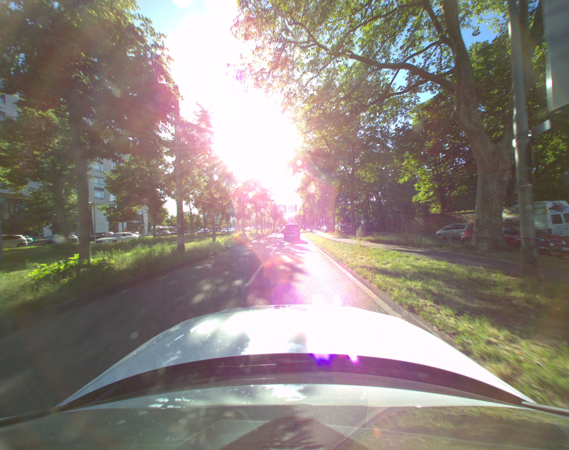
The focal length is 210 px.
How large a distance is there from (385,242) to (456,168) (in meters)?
12.3

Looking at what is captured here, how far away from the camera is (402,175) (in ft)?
90.7

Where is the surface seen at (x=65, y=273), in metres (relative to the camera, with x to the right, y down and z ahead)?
(-5.69, 1.26, 5.45)

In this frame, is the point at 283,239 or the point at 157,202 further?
the point at 157,202

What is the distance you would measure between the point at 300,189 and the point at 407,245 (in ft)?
108

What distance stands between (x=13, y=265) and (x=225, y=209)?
4393 cm

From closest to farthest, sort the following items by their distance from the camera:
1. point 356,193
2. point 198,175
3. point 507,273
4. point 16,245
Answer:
point 507,273, point 198,175, point 16,245, point 356,193

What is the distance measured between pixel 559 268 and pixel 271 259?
30.6 feet

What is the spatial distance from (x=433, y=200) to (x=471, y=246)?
21.6 m

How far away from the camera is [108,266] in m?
5.25

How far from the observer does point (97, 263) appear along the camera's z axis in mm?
5794

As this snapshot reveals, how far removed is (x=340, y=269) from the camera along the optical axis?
733cm

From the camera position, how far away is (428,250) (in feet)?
31.2

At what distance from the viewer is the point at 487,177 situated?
8293 mm

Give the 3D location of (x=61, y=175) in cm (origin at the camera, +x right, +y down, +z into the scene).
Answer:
(-1650, -343, 1545)

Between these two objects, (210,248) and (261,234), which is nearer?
(210,248)

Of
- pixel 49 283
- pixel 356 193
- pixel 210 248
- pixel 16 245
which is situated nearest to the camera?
pixel 49 283

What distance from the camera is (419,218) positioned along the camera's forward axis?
94.6 ft

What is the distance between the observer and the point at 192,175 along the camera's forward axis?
1369cm

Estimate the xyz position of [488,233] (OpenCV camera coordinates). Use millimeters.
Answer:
(7726, 369, 8224)

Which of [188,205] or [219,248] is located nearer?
[219,248]

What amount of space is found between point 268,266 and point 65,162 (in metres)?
6.87

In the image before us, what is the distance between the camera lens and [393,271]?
5904 mm
